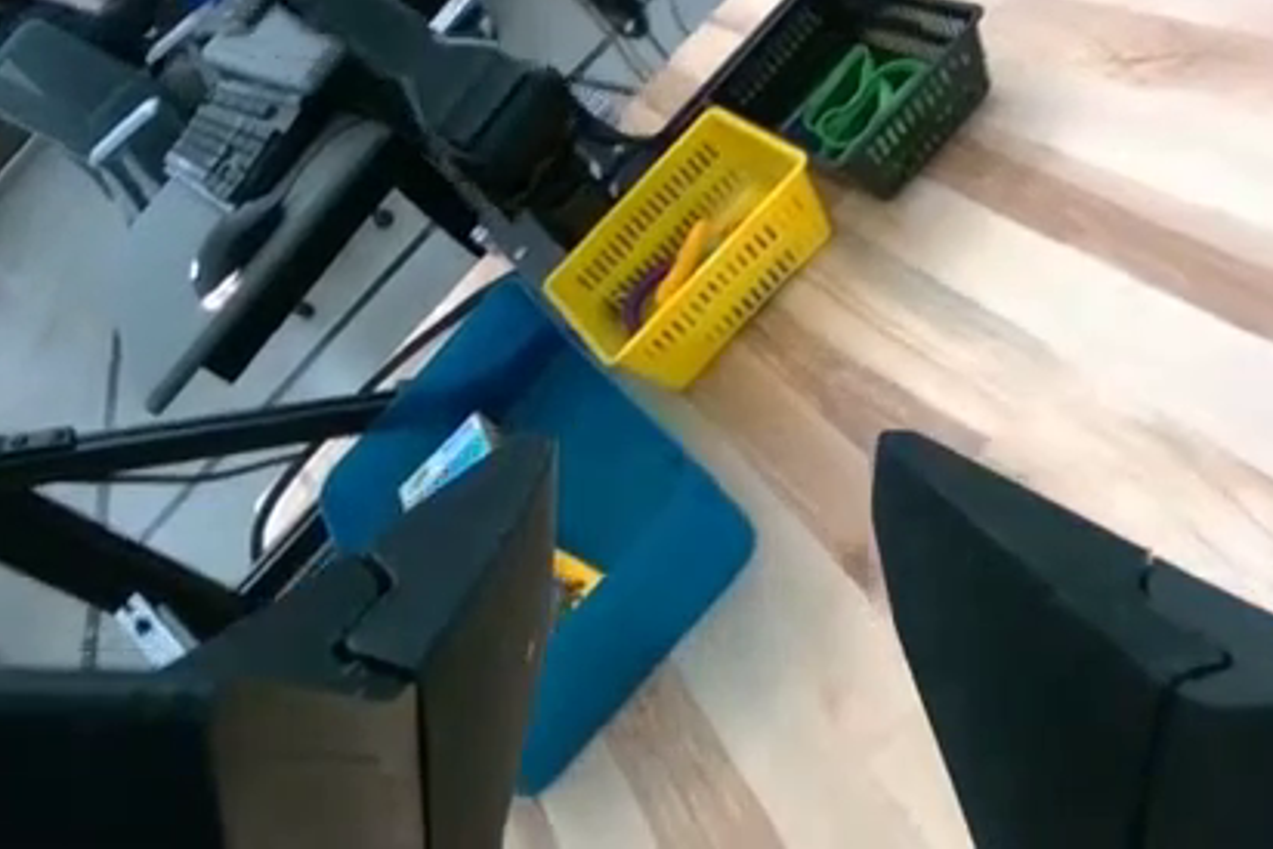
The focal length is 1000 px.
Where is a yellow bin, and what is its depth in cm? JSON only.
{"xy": [727, 165], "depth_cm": 62.9}
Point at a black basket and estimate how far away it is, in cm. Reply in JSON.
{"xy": [851, 13], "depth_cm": 63.2}
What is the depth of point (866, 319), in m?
0.511
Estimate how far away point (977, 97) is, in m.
0.542
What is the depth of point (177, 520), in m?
2.942
